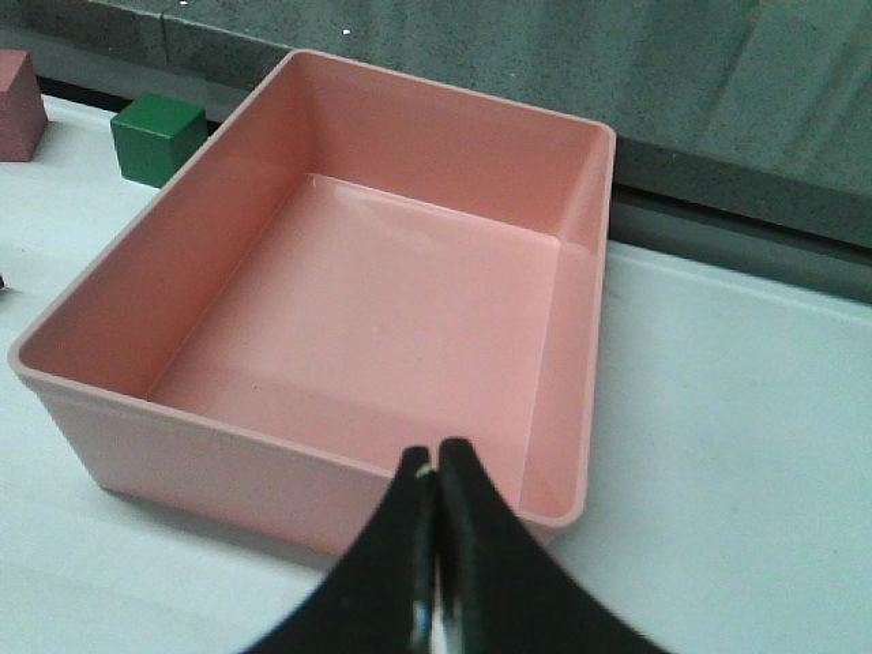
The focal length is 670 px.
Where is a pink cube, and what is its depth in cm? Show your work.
Location: (22, 112)
Opposite edges: (23, 51), (23, 160)
Span in pixels = 160 - 51 = 109 px
Actual span ≈ 8.0 cm
Distance from the camera = focal length · actual span / span in pixels = 670 · 8.0 / 109 = 49.2 cm
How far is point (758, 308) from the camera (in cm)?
52.4
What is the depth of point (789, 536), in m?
0.385
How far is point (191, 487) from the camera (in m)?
0.313
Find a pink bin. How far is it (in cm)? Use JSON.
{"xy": [361, 279], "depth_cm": 47.4}
